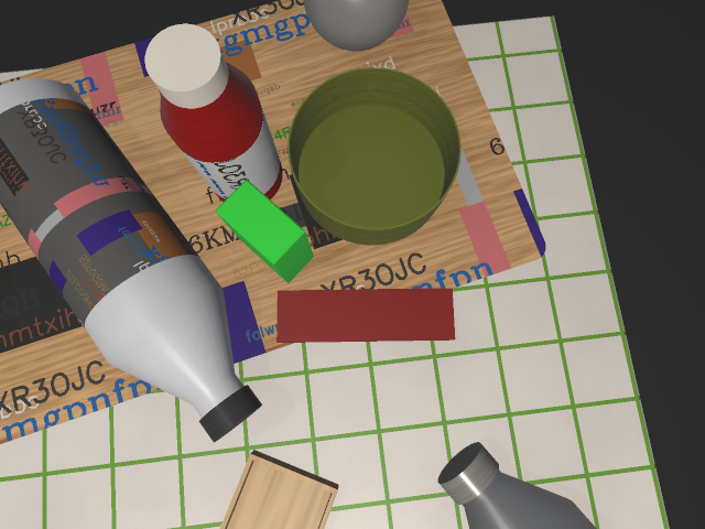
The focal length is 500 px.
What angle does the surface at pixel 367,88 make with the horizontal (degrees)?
About 88°
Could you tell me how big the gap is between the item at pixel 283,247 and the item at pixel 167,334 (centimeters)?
About 2cm
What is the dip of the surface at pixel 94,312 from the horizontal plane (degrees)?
About 33°
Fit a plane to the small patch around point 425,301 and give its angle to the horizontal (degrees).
About 0°
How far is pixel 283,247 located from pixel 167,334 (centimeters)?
About 7cm
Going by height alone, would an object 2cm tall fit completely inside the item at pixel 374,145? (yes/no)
Yes
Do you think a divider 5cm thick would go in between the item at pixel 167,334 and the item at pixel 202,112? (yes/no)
No
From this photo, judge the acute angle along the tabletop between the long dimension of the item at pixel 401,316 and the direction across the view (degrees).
About 1°
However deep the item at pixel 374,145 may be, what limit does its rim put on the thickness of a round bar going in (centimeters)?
About 10cm
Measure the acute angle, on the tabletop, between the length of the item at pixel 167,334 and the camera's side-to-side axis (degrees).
About 52°
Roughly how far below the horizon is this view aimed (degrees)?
About 79°
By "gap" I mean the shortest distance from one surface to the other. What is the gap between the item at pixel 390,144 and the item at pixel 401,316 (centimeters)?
About 3cm
